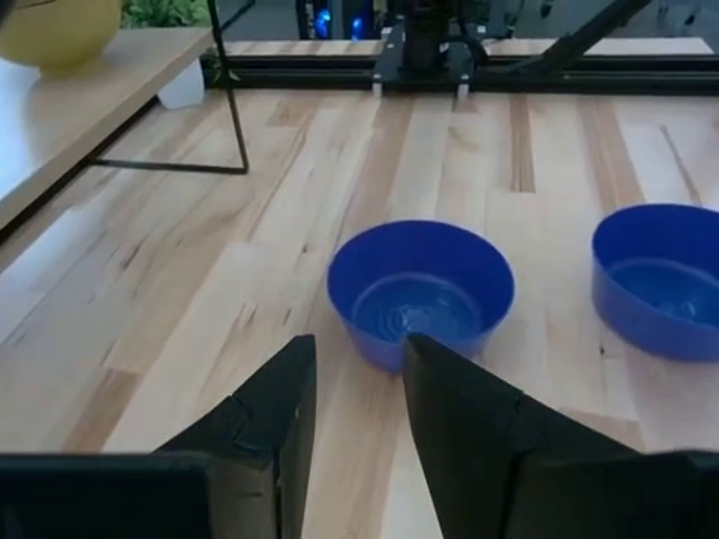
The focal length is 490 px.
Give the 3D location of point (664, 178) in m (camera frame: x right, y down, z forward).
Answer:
(0.290, -0.087, 0.488)

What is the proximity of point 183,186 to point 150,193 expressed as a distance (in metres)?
0.036

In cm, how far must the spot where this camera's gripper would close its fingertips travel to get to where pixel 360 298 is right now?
26.7

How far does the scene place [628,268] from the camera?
39.1cm

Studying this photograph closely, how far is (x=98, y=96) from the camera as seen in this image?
1.086ft

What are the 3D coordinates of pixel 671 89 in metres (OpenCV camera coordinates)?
(0.371, -0.216, 0.610)

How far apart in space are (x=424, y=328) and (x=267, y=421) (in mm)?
301

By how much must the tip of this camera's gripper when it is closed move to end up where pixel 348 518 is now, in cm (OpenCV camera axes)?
(-0.7, 11.6, 15.3)

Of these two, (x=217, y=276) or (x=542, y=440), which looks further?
(x=217, y=276)

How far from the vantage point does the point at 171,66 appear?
1.225ft

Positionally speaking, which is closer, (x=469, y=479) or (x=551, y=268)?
(x=469, y=479)

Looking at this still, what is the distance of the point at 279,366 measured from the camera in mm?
86

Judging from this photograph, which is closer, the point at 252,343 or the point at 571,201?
the point at 252,343

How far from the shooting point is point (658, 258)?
0.393 meters

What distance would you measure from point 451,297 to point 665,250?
16.8 centimetres

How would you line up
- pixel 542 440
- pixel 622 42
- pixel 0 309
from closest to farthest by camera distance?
pixel 542 440 < pixel 0 309 < pixel 622 42

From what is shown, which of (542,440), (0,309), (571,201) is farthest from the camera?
(571,201)

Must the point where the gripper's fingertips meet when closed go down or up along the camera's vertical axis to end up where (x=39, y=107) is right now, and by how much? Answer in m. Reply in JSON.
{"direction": "up", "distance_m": 0.136}

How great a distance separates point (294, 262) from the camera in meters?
0.420

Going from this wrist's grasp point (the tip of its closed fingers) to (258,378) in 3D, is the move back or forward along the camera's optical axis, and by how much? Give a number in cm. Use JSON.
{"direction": "back", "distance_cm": 3.0}

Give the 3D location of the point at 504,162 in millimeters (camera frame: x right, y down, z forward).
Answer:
(150, -112, 523)

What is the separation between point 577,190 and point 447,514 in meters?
0.456

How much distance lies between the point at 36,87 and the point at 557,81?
570 millimetres

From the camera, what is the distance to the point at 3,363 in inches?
13.70

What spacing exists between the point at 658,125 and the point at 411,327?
410 mm

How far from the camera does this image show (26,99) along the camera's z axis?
0.337 m

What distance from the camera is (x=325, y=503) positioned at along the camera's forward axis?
0.882 ft
